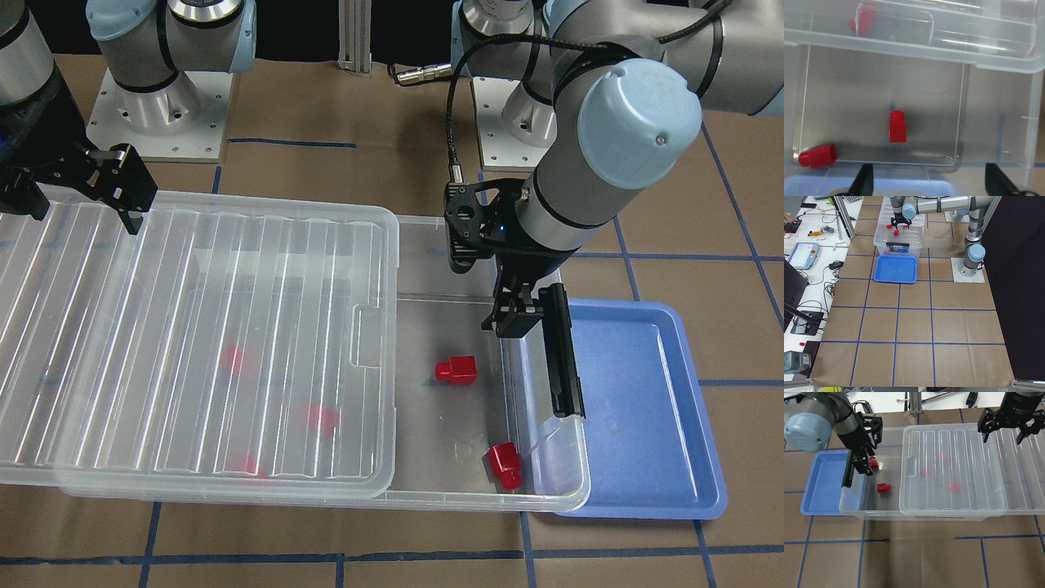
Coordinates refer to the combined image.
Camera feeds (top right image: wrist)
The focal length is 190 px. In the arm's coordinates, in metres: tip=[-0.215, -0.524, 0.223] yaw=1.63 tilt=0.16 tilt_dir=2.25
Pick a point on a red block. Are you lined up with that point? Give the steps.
Red block: at (897, 126)
Where the gripper would land: (907, 126)
Error right in the image ≈ -0.021 m
Error up in the image ≈ 0.004 m
Image right, in the arm's axes = (cos(yaw), sin(yaw)) = (cos(1.63), sin(1.63)) = (-0.059, 0.998)
Image up, in the arm's axes = (-sin(yaw), cos(yaw)) = (-0.998, -0.059)
Move = error right × image right + error up × image up = -0.021 × (-0.059, 0.998) + 0.004 × (-0.998, -0.059) = (-0.003, -0.021) m
Target = tip + move = (-0.215, -0.524) + (-0.003, -0.021) = (-0.218, -0.545) m
Distance to move = √((-0.003)² + (-0.021)²) = 0.021 m
Lined up (within 0.02 m)? 0.021 ≥ 0.02, so no
